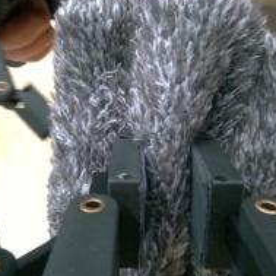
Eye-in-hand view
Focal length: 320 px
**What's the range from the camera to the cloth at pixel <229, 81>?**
roughly 86 mm

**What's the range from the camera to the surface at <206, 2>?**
roughly 74 mm

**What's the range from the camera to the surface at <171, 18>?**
roughly 75 mm

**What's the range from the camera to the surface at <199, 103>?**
roughly 80 mm

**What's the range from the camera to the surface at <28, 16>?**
roughly 189 mm

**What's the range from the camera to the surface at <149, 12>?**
roughly 77 mm

